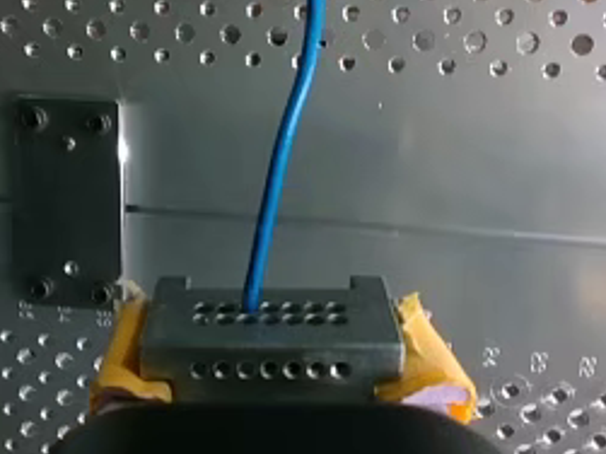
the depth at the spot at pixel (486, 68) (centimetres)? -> approx. 29.7 cm
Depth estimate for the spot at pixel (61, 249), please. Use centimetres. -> approx. 33.5 cm
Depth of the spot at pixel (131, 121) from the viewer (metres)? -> approx. 0.320 m
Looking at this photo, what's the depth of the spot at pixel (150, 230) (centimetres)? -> approx. 33.1 cm
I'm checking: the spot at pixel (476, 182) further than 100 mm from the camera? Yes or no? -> yes
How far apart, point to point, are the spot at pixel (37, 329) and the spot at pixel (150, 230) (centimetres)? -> approx. 8.0 cm
